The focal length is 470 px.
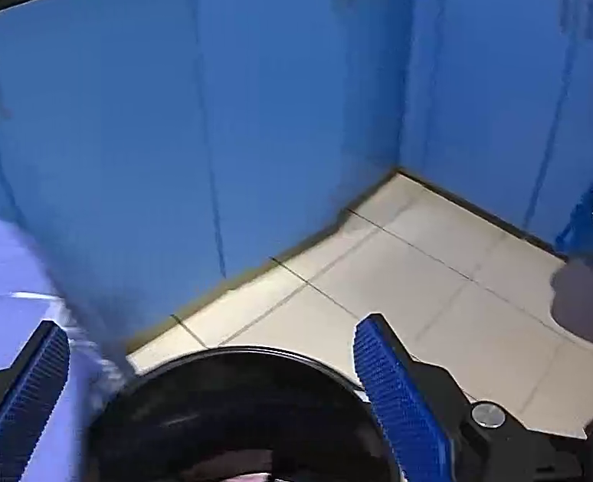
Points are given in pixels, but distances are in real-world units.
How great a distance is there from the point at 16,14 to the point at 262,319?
796mm

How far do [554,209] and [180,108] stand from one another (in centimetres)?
98.5

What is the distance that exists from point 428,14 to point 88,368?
119.0 centimetres

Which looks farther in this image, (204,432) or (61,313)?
(204,432)

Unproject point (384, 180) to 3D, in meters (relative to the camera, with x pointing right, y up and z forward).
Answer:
(0.278, 0.185, 1.456)

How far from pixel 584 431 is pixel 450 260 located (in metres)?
0.578

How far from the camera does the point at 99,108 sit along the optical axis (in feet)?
2.079

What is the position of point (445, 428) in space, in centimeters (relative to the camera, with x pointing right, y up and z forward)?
(2.8, -3.4, 7.8)

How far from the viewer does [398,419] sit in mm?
92

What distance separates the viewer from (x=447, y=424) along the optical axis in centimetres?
7.9

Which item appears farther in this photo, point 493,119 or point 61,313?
point 493,119

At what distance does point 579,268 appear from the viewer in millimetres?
939

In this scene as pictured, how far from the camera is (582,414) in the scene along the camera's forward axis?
2.760ft

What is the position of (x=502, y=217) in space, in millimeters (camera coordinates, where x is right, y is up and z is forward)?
(604, 57, 1277)

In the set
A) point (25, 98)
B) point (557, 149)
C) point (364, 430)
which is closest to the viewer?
point (364, 430)

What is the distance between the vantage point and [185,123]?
0.773 meters

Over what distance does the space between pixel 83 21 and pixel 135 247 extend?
0.422 meters

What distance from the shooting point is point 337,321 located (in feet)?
3.459

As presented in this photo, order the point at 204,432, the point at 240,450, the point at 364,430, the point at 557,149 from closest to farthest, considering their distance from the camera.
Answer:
the point at 364,430 < the point at 204,432 < the point at 240,450 < the point at 557,149

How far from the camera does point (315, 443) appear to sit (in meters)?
0.411

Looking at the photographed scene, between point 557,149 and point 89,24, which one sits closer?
point 89,24

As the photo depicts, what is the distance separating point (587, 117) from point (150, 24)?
0.981 meters

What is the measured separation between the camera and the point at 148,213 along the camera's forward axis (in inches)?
31.82
